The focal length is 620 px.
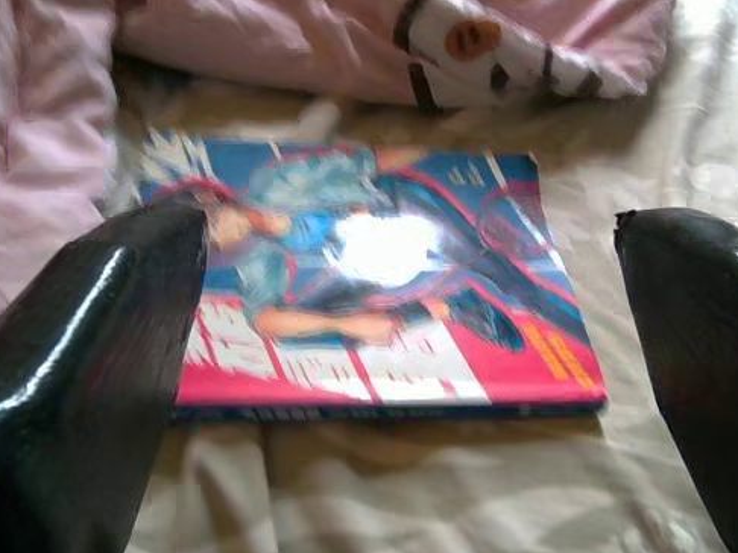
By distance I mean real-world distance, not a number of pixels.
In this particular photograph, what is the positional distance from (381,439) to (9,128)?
22.5 cm

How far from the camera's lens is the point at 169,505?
0.721 feet

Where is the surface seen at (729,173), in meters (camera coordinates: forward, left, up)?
(0.360, -0.223, 0.063)

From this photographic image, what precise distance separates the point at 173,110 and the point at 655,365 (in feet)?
1.036

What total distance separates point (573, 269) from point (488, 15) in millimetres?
145

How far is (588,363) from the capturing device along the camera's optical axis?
25.3 cm

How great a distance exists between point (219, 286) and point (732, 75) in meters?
0.401

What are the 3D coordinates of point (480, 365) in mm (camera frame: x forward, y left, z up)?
(246, -45, -36)

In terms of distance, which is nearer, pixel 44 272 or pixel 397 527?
pixel 44 272

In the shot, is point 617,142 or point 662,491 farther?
point 617,142

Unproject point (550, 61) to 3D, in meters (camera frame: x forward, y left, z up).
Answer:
(0.330, -0.102, 0.121)

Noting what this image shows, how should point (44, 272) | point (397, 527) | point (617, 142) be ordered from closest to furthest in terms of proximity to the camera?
point (44, 272), point (397, 527), point (617, 142)

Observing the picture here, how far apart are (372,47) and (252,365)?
201 millimetres

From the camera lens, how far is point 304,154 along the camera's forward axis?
12.19 inches

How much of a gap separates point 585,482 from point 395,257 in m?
0.121

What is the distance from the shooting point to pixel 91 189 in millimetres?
284

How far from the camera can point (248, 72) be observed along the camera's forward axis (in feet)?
1.137

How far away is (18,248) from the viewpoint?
24.7 centimetres

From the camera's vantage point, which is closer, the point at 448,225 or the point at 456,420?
the point at 456,420

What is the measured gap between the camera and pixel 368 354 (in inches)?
9.61

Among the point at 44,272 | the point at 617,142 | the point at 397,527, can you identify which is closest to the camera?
the point at 44,272

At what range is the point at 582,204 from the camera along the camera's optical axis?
13.04 inches

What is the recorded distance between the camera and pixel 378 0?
336 mm
